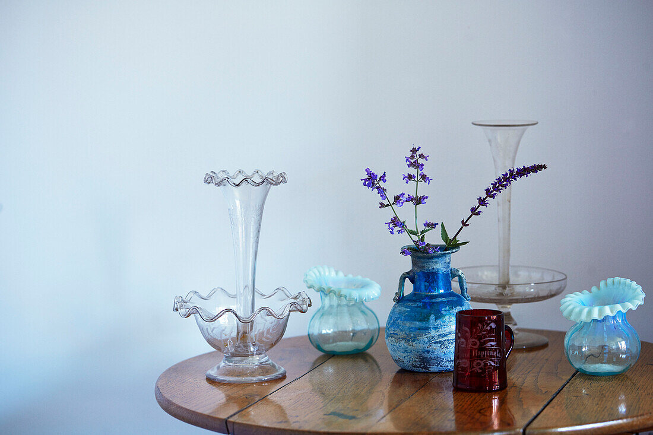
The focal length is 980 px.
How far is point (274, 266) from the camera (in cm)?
161.7
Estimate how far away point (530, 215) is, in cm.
159.3
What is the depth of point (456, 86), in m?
1.610
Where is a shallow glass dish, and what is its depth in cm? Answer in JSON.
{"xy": [514, 292], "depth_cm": 132.3}
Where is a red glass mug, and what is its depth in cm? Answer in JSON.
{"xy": [481, 350], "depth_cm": 110.6}
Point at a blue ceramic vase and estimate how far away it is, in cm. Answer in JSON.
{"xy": [427, 313], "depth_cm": 118.4}
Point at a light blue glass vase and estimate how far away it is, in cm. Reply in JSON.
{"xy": [602, 327], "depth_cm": 116.2}
